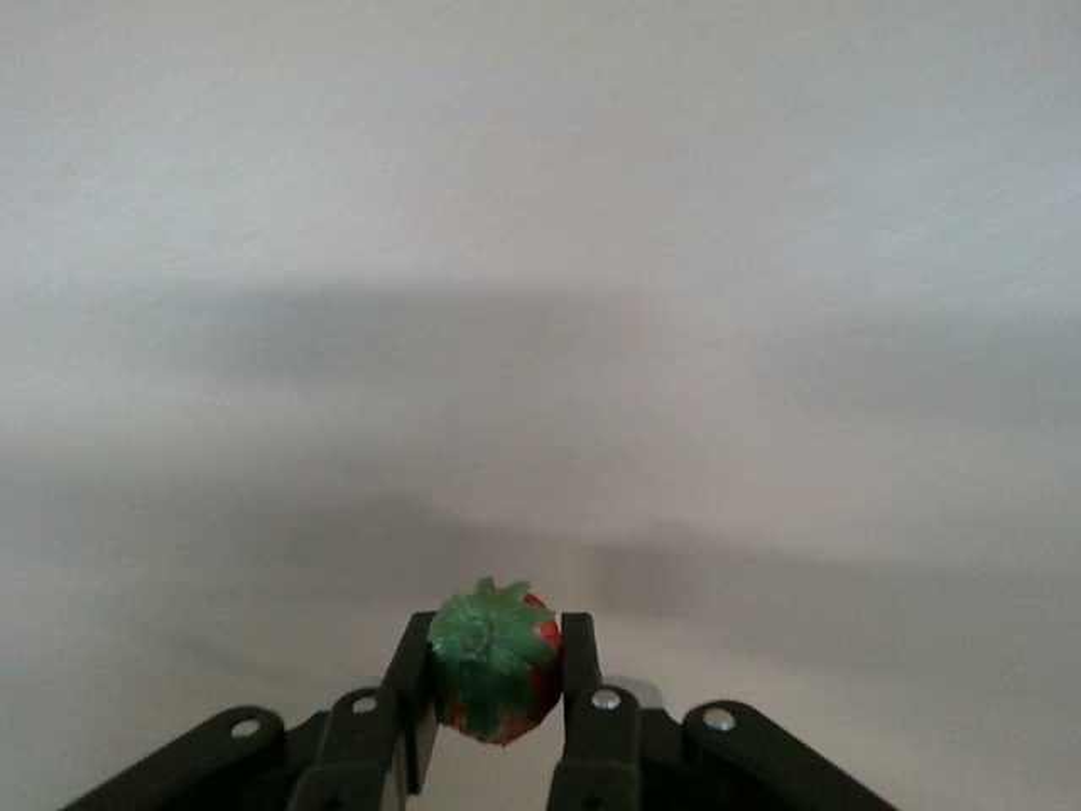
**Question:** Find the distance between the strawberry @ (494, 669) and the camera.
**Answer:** about 13.4 cm

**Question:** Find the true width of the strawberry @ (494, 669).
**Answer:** about 2.8 cm

